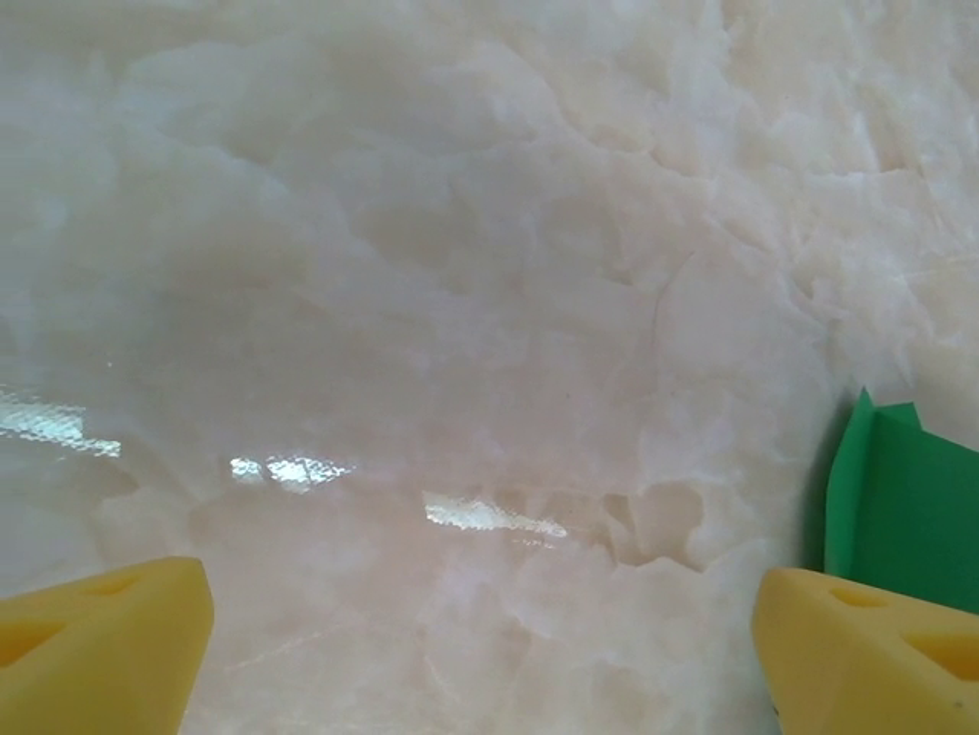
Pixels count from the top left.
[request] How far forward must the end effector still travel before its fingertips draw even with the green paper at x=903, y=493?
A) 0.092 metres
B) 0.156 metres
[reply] A)
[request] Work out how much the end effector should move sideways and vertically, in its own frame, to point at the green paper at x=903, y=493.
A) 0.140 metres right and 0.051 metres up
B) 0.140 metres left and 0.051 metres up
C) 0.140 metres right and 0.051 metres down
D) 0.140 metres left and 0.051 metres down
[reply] C)
